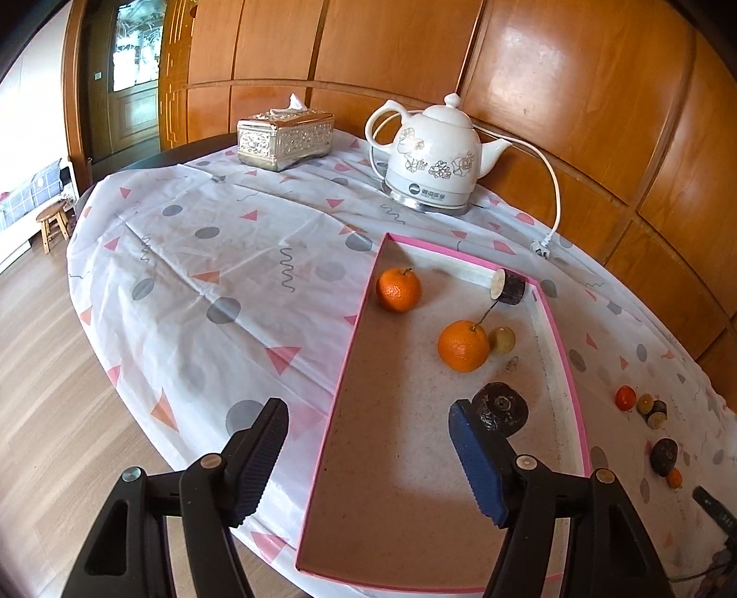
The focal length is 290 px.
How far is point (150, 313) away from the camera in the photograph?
8.01 inches

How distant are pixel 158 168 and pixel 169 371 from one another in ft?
1.569

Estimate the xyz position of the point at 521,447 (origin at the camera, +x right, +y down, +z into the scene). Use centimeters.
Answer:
(11.5, 10.8, 17.5)

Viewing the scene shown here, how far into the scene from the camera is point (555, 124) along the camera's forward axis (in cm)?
36.8

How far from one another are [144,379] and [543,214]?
2.058 feet

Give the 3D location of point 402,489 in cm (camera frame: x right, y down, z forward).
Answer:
(2.0, 11.2, 14.6)

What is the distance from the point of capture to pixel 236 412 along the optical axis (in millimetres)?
165

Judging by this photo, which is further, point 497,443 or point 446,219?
point 446,219

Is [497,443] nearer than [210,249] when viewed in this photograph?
Yes

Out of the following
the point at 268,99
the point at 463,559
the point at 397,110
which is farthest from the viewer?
the point at 268,99

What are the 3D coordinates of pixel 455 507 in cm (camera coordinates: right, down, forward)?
(5.4, 12.6, 14.0)

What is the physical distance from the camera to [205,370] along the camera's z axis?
181 millimetres

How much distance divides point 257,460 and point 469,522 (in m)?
0.142

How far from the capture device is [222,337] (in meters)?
0.202

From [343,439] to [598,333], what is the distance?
0.374m

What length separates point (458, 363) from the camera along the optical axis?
20.5 cm

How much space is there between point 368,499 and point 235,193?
0.420 metres

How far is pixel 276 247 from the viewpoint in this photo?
0.300 metres

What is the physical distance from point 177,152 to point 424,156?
57.3 cm

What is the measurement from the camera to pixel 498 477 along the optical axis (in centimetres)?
6.3

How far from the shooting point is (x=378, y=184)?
18.97 inches

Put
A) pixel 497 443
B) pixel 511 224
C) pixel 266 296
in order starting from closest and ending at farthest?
pixel 497 443 < pixel 266 296 < pixel 511 224

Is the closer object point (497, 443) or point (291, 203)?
point (497, 443)
